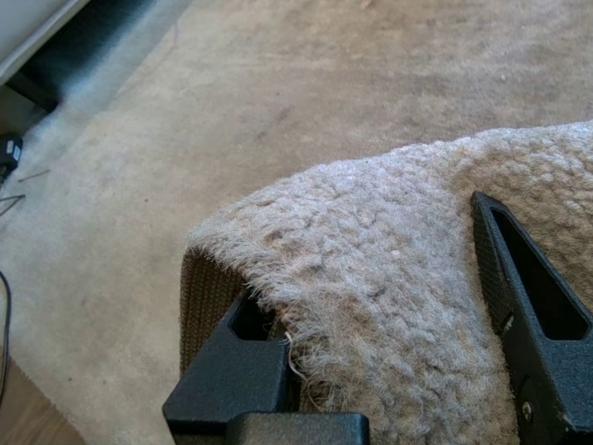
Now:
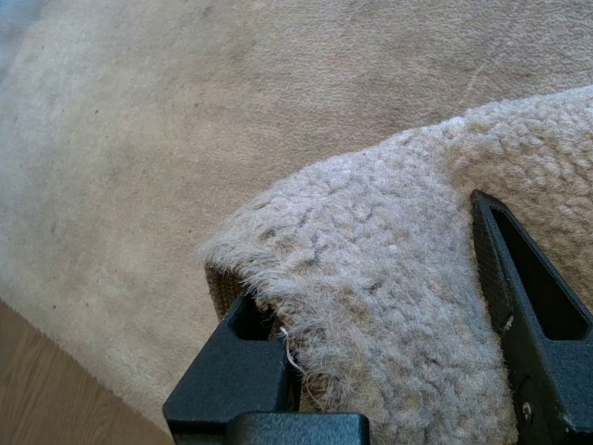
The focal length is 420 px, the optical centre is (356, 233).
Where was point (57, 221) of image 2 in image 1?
[88, 295]
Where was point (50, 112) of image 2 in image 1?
[101, 192]
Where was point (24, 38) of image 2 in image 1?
[90, 123]
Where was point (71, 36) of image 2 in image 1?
[134, 130]
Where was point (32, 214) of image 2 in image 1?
[65, 283]
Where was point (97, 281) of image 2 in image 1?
[118, 361]
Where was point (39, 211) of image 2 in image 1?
[73, 282]
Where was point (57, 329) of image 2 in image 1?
[68, 402]
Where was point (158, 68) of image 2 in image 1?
[209, 174]
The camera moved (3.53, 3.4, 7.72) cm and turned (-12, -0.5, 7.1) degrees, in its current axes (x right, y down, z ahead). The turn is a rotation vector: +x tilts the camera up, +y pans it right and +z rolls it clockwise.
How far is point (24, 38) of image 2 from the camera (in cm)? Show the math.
Match in image 1: (90, 123)
Lens distortion: too large to triangulate
Depth by eye ≈ 108.5 cm
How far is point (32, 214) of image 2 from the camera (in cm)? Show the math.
Match in image 1: (65, 283)
Lens distortion: small
With the camera's turn undone = (65, 283) rotated by (12, 0.5, -7.1) degrees = (77, 230)
Parallax in x = 77 - 32 = 45 px
Pixels from centre = 77 - 356 = -279 px
Depth = (focal length · move right - pixels from centre · move ahead) / parallax = (420 · 3.53 - (-279) · 7.72) / 45 = (1482.6 - (-2153.88)) / 45 = 3636.48 / 45 = 80.8 cm
